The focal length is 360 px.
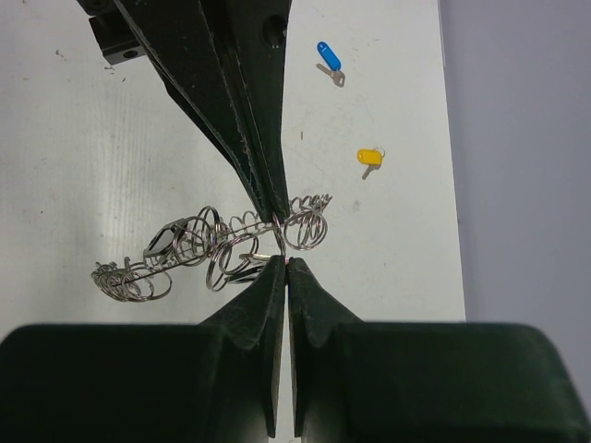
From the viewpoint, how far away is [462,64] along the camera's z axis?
2.319ft

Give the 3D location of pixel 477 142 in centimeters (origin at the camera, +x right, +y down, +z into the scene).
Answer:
(34.4, -14.5, 67.3)

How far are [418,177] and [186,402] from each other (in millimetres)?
643

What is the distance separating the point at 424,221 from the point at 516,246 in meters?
0.159

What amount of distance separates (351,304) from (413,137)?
0.320 metres

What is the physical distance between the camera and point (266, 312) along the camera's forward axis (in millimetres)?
88

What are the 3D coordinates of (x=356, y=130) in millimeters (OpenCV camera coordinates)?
(97, -137, 556)

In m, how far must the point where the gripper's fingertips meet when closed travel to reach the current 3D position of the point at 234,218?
0.273

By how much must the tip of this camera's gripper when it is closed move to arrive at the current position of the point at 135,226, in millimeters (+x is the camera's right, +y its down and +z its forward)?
(-152, -13, 206)

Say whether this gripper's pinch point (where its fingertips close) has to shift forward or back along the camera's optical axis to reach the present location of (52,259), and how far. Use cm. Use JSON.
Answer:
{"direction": "forward", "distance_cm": 16.3}

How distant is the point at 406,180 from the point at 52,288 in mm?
512

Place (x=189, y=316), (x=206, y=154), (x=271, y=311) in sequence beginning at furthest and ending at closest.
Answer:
(x=206, y=154) → (x=189, y=316) → (x=271, y=311)

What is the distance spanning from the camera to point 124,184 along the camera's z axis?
1.162 feet

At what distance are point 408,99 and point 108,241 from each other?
0.536m

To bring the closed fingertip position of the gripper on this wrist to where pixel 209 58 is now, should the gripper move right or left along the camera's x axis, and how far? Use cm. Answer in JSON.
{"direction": "left", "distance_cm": 2.2}

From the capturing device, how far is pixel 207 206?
1.312 feet

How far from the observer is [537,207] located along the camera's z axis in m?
0.583

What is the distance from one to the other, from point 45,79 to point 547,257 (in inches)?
27.39

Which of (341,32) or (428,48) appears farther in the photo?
(428,48)

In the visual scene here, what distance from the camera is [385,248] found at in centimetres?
55.6

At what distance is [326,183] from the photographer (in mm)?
505

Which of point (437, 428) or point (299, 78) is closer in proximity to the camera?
point (437, 428)

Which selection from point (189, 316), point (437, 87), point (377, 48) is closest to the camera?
point (189, 316)

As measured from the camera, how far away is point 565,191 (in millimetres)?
550

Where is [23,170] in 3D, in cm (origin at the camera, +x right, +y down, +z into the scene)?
(-23.2, -4.3, 30.9)

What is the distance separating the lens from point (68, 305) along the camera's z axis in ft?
1.032

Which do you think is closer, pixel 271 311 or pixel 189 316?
pixel 271 311
